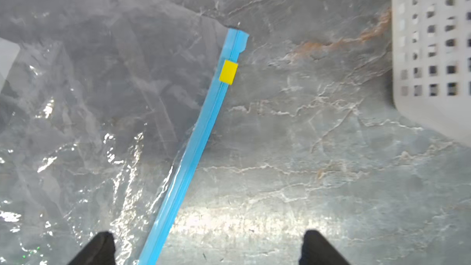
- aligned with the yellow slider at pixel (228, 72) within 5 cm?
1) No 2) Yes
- 2
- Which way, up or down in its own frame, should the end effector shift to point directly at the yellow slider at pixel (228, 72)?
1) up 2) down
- 1
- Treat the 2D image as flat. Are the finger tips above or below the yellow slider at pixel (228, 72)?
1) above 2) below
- 2
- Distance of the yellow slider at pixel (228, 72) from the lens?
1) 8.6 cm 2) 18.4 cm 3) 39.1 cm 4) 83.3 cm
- 2
